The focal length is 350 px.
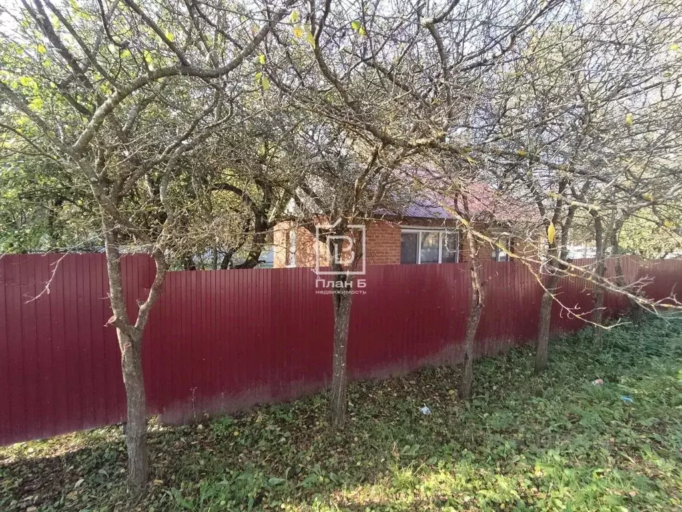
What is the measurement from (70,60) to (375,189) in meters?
2.86

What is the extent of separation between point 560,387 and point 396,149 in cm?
436

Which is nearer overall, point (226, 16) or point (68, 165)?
point (68, 165)

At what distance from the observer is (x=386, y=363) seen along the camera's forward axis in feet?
18.3

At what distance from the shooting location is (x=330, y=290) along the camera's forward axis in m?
5.01

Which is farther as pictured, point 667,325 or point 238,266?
point 667,325

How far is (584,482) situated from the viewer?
2.87 metres

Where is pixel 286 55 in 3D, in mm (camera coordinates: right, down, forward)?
(-510, -1865, 3207)

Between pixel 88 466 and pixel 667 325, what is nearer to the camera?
pixel 88 466

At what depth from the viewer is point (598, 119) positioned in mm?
3873

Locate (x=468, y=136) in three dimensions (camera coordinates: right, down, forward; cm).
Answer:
(151, -141, 408)

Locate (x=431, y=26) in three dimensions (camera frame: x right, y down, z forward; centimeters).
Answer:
(69, -175, 263)

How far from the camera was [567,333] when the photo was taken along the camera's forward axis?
8.02 m

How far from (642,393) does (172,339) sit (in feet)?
19.9

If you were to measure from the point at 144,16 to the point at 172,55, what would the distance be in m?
1.49

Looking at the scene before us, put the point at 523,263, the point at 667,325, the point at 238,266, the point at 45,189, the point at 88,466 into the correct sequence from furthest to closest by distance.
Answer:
1. the point at 667,325
2. the point at 238,266
3. the point at 45,189
4. the point at 88,466
5. the point at 523,263

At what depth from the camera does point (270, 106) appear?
3.43m

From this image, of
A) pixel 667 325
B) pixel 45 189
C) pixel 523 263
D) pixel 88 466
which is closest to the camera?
pixel 523 263

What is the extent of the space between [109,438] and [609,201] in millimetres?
5624

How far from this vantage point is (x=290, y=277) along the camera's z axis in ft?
15.6

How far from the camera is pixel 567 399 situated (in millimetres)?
4594

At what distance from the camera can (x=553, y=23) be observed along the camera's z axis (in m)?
3.38

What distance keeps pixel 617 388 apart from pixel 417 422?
3000mm
